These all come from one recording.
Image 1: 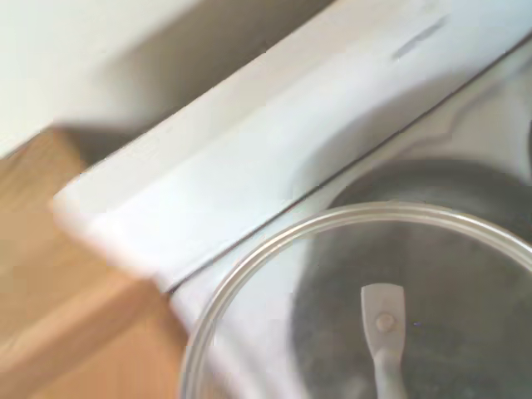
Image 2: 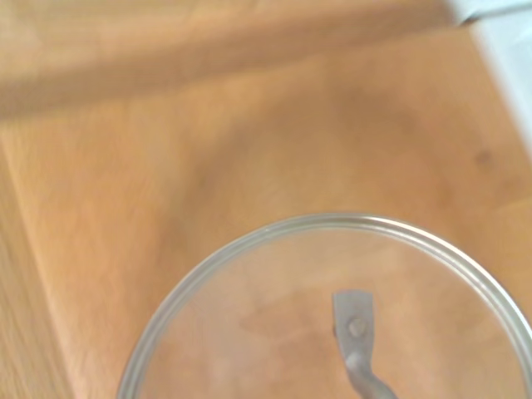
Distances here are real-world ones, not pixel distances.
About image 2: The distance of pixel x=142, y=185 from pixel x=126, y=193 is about 8 mm.
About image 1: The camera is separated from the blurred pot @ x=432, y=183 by 393 mm.
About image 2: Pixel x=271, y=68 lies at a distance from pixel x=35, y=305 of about 160 mm.
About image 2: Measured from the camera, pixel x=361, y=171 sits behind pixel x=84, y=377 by 53 mm.
